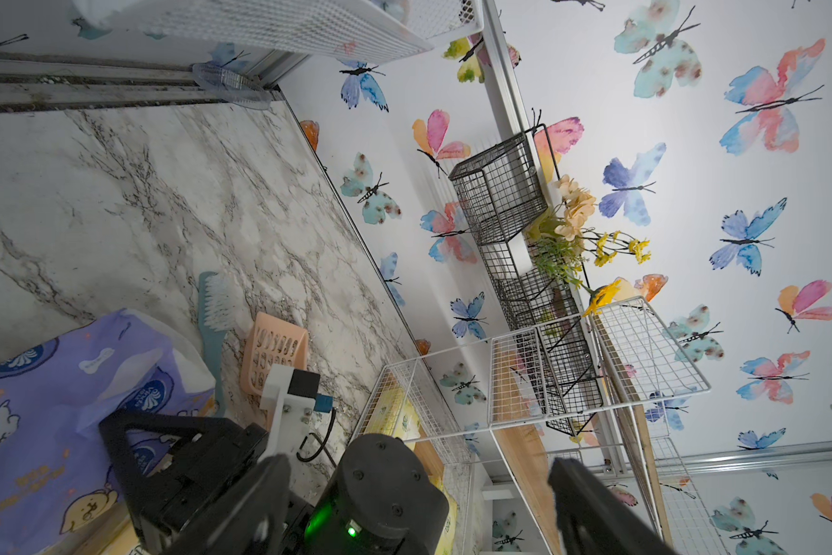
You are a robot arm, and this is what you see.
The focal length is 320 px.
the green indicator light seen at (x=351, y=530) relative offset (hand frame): 0.033 m to the left; 0.079 m down; 0.028 m forward
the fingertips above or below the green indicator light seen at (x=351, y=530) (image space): above
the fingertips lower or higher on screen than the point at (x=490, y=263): lower
